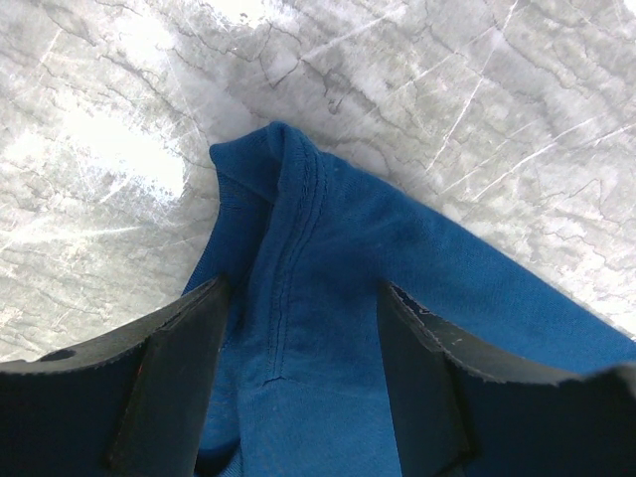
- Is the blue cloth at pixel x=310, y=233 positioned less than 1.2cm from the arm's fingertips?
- No
